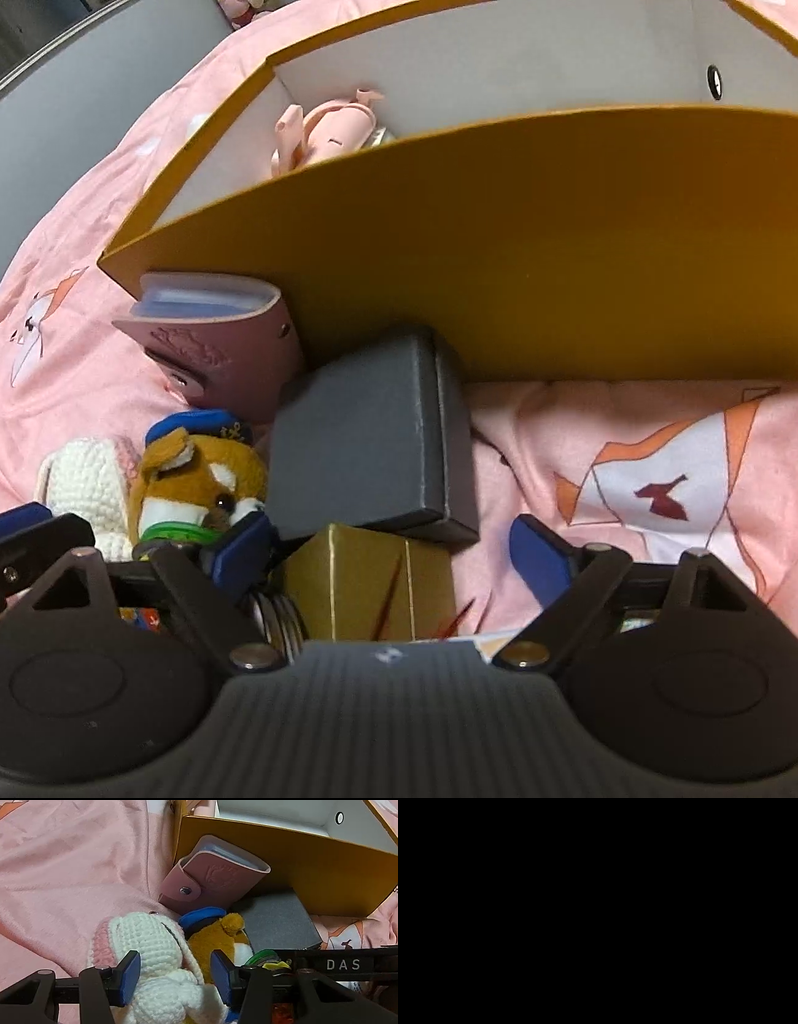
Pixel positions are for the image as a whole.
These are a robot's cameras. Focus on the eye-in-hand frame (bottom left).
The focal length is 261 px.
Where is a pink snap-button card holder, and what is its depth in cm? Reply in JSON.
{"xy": [211, 879], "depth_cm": 22.6}
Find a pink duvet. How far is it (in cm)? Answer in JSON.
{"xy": [43, 877], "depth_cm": 23.0}
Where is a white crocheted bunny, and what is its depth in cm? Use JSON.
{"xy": [155, 962], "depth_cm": 16.8}
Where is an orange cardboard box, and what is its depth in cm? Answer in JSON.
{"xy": [309, 867], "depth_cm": 23.8}
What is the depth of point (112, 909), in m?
0.215
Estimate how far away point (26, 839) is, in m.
0.268
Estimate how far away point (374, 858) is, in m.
0.224
